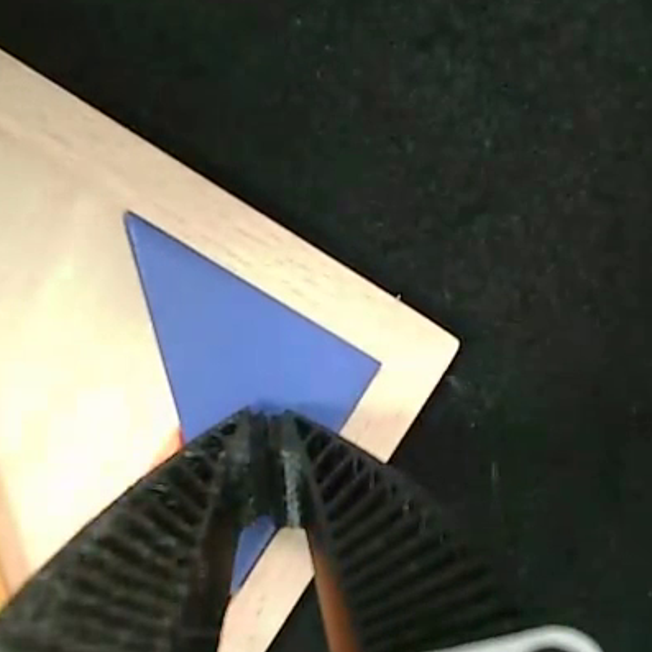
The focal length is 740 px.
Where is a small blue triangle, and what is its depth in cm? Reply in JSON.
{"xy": [235, 348], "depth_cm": 13.1}
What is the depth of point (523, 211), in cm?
13.4
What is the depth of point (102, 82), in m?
0.123
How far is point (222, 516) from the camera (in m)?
0.108
